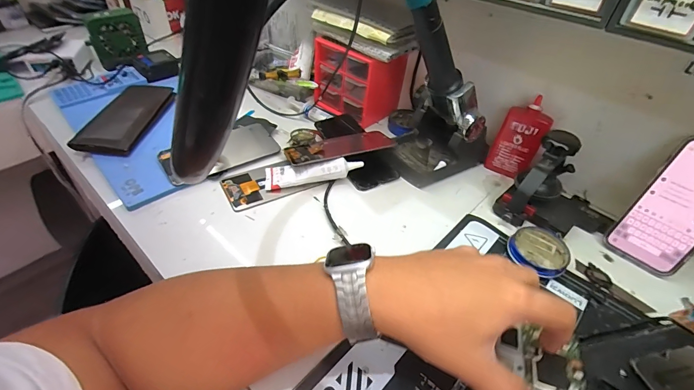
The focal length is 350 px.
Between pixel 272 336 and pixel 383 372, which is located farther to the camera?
pixel 383 372

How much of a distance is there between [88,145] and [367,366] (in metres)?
0.501

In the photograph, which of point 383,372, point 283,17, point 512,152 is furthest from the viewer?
point 283,17

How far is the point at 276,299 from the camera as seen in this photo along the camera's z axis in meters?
0.265

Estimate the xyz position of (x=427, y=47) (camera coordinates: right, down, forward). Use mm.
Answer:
(90, -169, 411)

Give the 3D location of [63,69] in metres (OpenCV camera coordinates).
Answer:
(-0.575, -0.255, 0.685)

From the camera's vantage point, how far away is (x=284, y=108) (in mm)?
663

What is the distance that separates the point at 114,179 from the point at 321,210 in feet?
0.973

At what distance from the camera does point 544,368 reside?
293 millimetres

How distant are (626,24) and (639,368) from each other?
0.299m

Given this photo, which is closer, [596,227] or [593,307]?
[593,307]

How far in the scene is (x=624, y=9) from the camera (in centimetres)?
30.4

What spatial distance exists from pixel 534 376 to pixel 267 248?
11.34 inches

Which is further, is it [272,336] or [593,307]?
[593,307]

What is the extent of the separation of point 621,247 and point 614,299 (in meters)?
0.080

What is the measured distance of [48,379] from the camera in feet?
0.699

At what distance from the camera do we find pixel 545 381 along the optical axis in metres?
0.284

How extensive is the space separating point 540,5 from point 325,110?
346 millimetres

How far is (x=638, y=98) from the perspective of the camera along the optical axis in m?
0.425

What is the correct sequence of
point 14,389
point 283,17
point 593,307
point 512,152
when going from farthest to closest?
1. point 283,17
2. point 512,152
3. point 593,307
4. point 14,389

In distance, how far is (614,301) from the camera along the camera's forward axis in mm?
397

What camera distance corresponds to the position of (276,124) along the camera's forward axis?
603 mm

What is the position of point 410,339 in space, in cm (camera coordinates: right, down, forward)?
(4.5, 10.5, 25.5)
